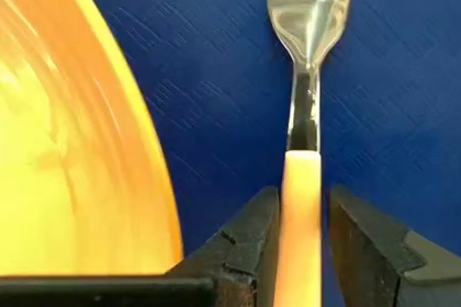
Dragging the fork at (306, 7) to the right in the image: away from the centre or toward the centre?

away from the centre

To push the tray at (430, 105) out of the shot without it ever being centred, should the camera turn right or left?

left

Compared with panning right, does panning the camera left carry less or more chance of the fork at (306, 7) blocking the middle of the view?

less

